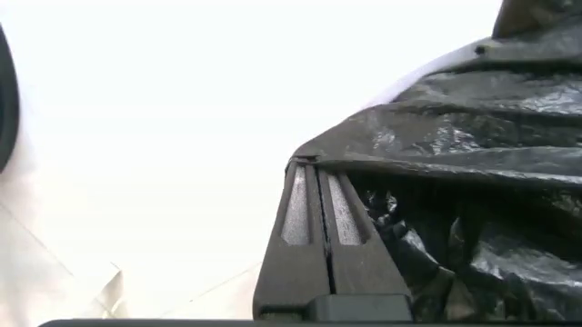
Q: Is distance camera to point (281, 115) smaller than 40 inches?
A: Yes
Q: Estimate the extra distance from the camera to point (185, 300) compared with point (282, 47). Reply in plain English.
A: The gap is 4 inches.
Q: What's the range from the camera to point (249, 268)? Reply in plain English.
A: I'd say 19 inches.
Q: Camera distance of point (118, 141)? Reply in plain English.
A: It's 17 inches away.
Q: What's the camera depth reading for point (216, 58)? Reply in plain English.
A: Around 16 inches.
Q: Report the depth value at point (278, 68). Reply in plain English.
A: Depth: 16 inches.
